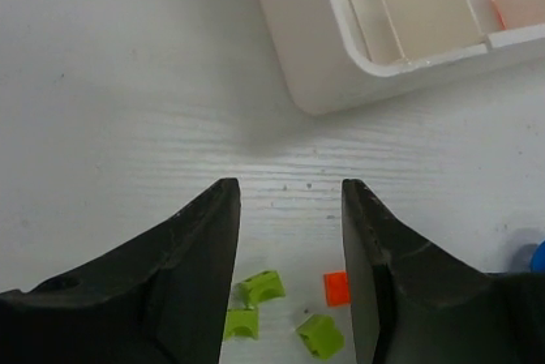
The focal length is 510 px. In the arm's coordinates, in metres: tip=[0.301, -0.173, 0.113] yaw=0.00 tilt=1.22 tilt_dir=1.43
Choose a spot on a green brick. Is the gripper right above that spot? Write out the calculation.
Green brick: at (321, 337)
Spot straight below the gripper: (223, 232)
Gap right in the image ≈ 0.047 m
Gap up in the image ≈ -0.049 m
Image right, in the arm's axes = (cos(yaw), sin(yaw)) = (cos(0.00), sin(0.00)) = (1.000, 0.000)
Image up, in the arm's axes = (-sin(yaw), cos(yaw)) = (0.000, 1.000)
Move = gap right × image right + gap up × image up = 0.047 × (1.000, 0.000) + (-0.049) × (0.000, 1.000) = (0.047, -0.049) m
Goal = tip + move = (0.301, -0.173) + (0.047, -0.049) = (0.348, -0.222) m
Distance to move = √(0.047² + (-0.049)²) = 0.068 m
Lined up (within 0.02 m)? 0.068 ≥ 0.02, so no
